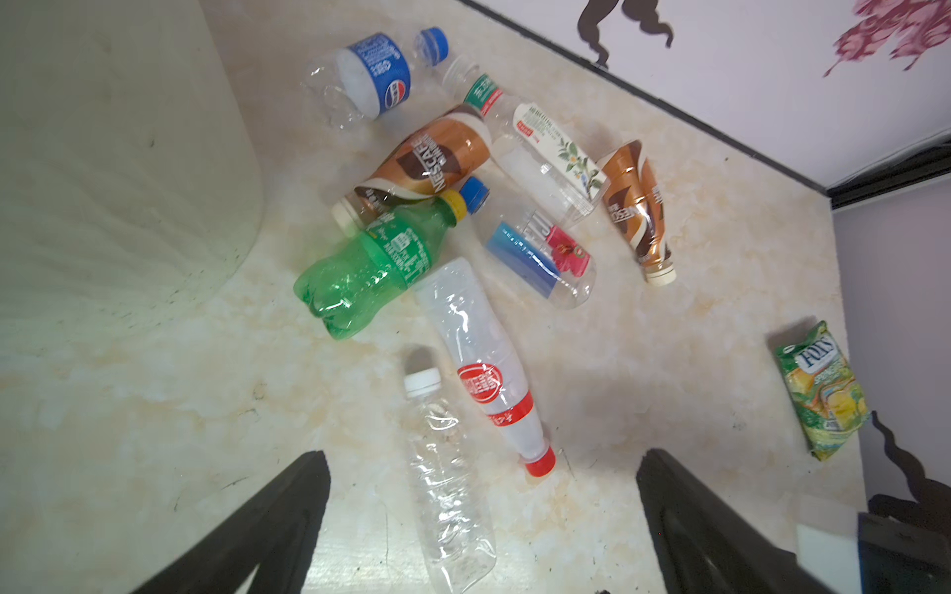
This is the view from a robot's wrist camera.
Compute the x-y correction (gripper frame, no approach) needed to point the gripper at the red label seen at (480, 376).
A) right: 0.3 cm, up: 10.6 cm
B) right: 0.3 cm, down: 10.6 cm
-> B) right: 0.3 cm, down: 10.6 cm
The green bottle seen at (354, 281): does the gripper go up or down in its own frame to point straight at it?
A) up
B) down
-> B) down
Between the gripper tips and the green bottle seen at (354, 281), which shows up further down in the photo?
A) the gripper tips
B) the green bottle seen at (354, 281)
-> A) the gripper tips
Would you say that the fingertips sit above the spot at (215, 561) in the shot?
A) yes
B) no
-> A) yes
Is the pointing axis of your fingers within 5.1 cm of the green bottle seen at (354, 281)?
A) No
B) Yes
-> A) No
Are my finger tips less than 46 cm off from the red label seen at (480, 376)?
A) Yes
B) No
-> A) Yes
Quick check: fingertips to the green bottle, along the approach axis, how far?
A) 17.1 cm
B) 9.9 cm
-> A) 17.1 cm
